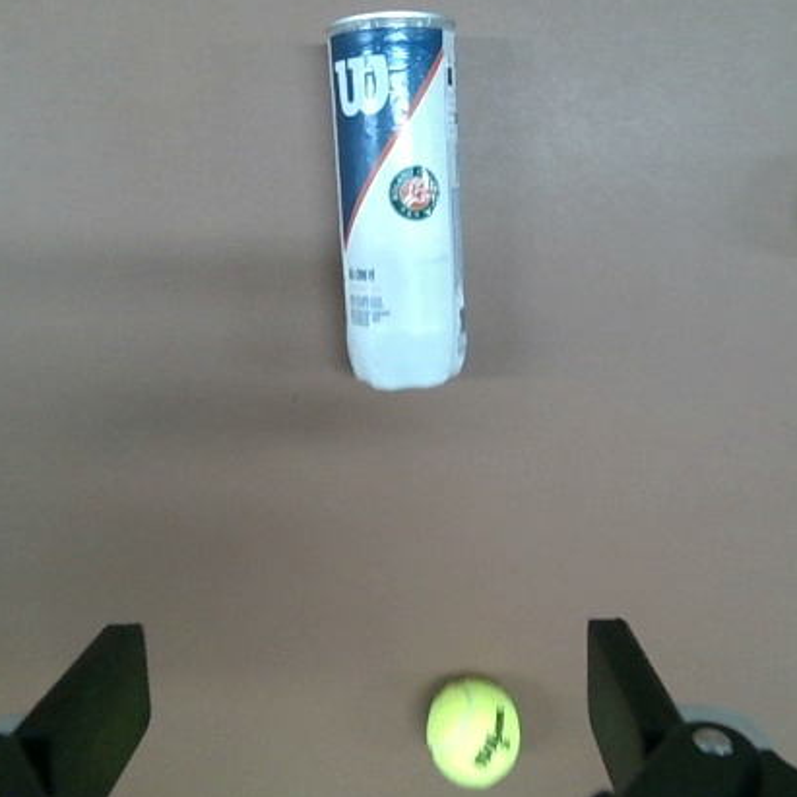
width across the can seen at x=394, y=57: 7 centimetres
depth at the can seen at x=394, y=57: 40 centimetres
